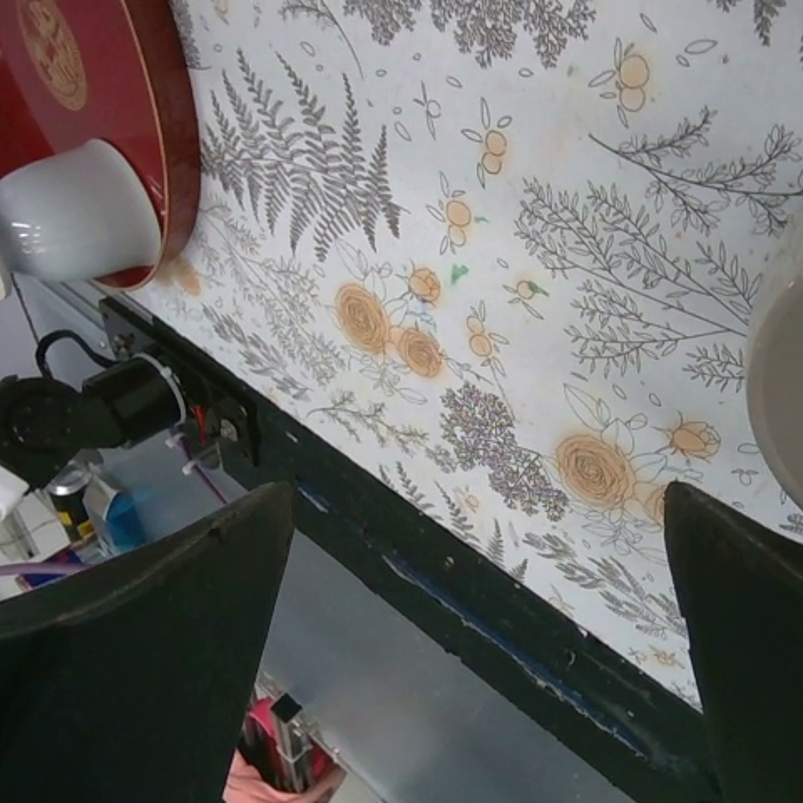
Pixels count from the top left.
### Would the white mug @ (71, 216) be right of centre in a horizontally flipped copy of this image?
yes

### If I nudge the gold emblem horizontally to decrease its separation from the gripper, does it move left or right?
right

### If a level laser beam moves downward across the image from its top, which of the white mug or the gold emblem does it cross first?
the gold emblem

